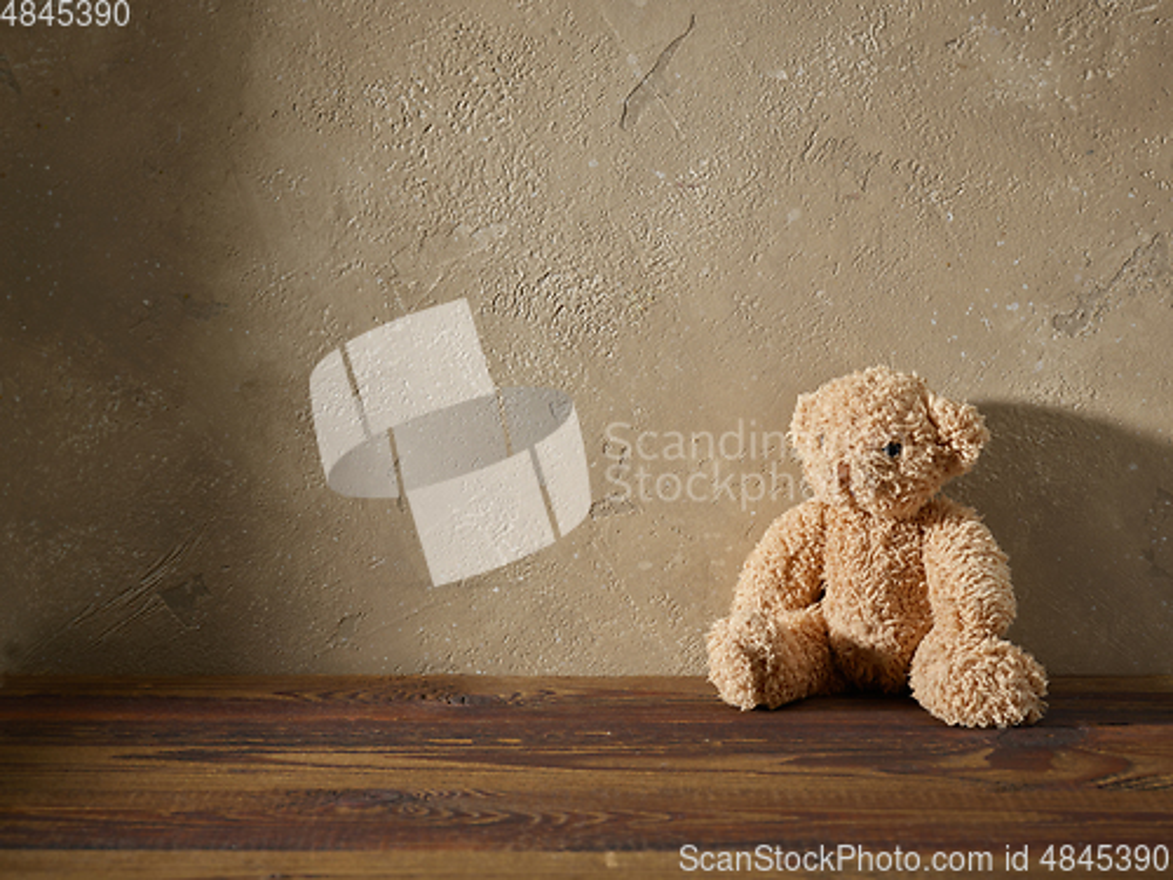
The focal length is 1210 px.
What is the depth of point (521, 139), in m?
0.820
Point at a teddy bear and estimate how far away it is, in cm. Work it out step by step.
Location: (878, 569)
Endpoints: (873, 367), (887, 691)
Apparent size = sqrt((887 - 873)^2 + (691 - 367)^2) = 324 px
Real size ≈ 20.5 cm
Distance = focal length * real size / apparent size = 1210 * 20.5 / 324 = 76.6 cm
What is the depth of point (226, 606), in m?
0.853
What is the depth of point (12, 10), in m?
0.825
